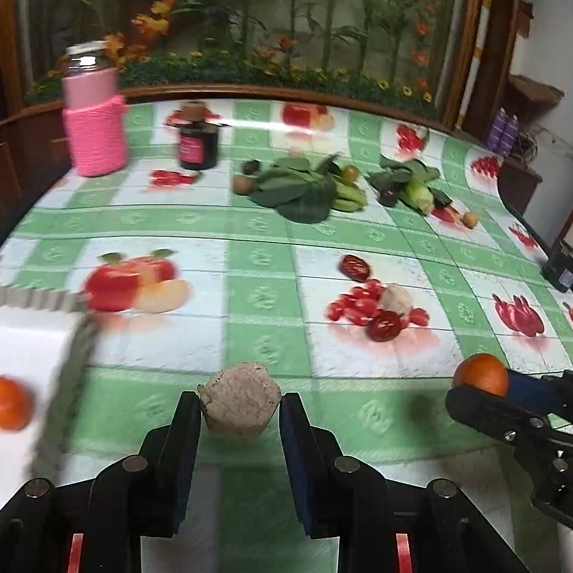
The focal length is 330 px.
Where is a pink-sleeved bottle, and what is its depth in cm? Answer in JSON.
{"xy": [95, 107], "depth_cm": 30.7}
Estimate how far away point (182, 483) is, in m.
0.078
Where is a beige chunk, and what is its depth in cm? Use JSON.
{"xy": [241, 401], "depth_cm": 11.6}
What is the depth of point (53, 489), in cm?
6.6
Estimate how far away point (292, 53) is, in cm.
91.0
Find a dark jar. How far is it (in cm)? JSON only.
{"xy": [199, 136], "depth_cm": 36.1}
